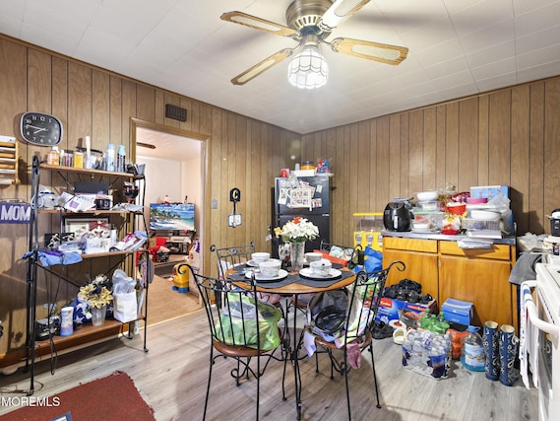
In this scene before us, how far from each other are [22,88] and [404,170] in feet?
13.1

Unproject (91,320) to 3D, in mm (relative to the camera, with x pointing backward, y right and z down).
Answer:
(-2353, -1604, 936)

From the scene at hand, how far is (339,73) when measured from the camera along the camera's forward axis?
2.68 m

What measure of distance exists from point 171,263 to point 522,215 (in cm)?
571

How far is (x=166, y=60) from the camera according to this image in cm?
248

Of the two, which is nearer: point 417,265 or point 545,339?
point 545,339

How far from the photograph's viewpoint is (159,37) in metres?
2.15

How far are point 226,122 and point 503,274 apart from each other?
342 centimetres

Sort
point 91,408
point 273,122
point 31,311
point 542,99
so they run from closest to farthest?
point 91,408, point 31,311, point 542,99, point 273,122

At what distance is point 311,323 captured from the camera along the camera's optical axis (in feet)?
5.86

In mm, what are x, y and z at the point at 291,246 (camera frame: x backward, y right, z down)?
(-2150, 91, 281)

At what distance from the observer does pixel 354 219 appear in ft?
13.6

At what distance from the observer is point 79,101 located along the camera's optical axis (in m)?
2.48

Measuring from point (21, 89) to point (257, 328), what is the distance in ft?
8.58

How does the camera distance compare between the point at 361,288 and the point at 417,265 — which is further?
the point at 417,265

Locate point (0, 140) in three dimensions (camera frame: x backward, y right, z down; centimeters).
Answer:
(-207, -210, -52)

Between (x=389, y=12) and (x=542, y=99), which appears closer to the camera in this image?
(x=389, y=12)

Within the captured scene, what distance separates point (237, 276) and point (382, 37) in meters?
2.09

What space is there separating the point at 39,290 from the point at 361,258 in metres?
3.35

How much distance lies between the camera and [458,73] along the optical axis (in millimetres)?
2711

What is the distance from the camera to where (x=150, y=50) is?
7.62 feet

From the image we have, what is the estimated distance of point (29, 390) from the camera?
1.88 m

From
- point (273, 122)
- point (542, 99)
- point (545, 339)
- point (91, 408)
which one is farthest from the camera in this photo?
point (273, 122)
